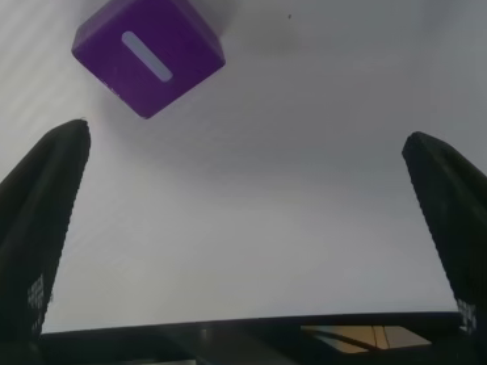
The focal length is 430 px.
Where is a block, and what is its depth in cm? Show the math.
Location: (147, 46)
Opposite edges: (110, 2), (183, 93)
Apparent size = sqrt((183 - 110)**2 + (93 - 2)**2) = 117 px
True size ~ 3.1 cm
Depth = focal length * true size / apparent size = 430 * 3.1 / 117 = 11.4 cm
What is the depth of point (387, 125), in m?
0.158
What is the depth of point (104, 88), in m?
0.133
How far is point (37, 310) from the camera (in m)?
0.093
